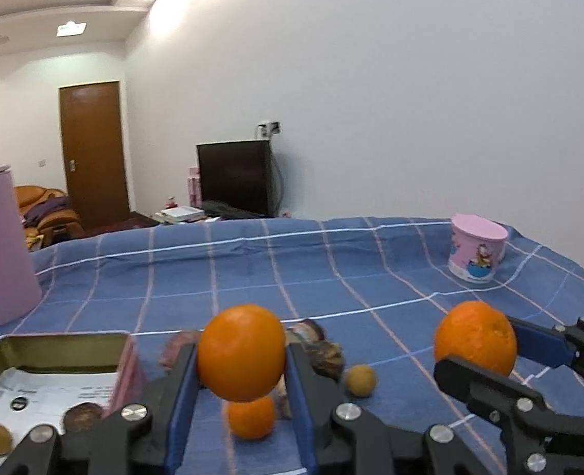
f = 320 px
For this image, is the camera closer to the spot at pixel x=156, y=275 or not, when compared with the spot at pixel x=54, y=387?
No.
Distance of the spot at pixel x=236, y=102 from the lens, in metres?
Estimated at 1.977 m.
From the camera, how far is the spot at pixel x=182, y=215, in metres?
That's 2.126 m.
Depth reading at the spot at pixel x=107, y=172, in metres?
Close to 3.752 m.
